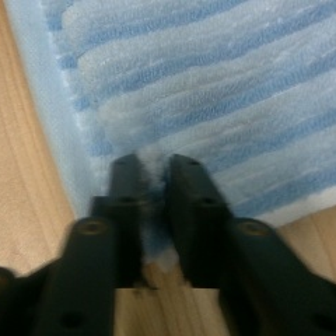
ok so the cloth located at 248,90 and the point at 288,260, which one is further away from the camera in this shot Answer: the cloth located at 248,90
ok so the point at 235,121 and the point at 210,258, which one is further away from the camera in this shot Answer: the point at 235,121
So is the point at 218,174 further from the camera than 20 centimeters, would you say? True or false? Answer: false
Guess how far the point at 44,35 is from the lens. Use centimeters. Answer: 10.5 centimeters
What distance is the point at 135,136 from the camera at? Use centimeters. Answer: 10.3 centimeters
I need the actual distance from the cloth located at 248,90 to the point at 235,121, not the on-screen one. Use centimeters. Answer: 1.3 centimeters
